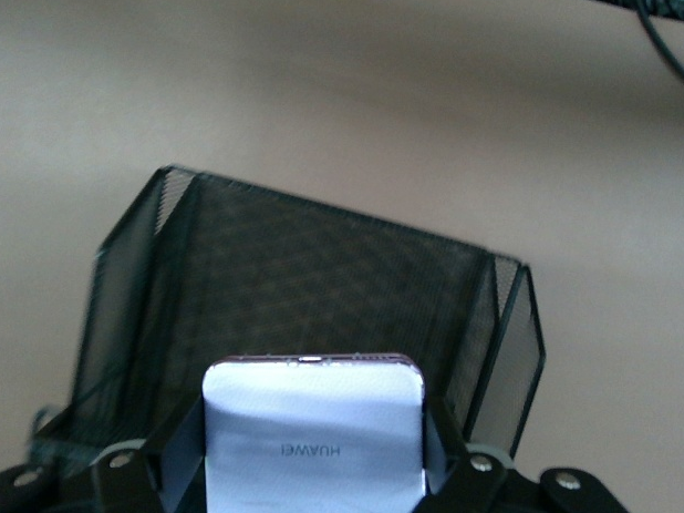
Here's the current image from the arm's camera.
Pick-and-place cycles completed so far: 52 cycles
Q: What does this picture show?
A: A gripper holds a pale Huawei phone in front of a dark mesh container on a plain light surface.
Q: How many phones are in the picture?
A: Just one
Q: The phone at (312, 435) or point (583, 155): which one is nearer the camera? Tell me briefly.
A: Of the phone at (312, 435) and point (583, 155), nearest the camera position is the phone at (312, 435).
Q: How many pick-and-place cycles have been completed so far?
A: So far, 52 cycles have been completed.
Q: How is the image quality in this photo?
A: The photo is rather soft and grainy, with dim, uneven lighting.
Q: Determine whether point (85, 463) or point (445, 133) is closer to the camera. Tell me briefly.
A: In the comparison between point (85, 463) and point (445, 133), the closer to the camera is point (85, 463).
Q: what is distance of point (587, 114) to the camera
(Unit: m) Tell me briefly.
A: Along the camera's viewing axis, point (587, 114) is 0.342 m out.
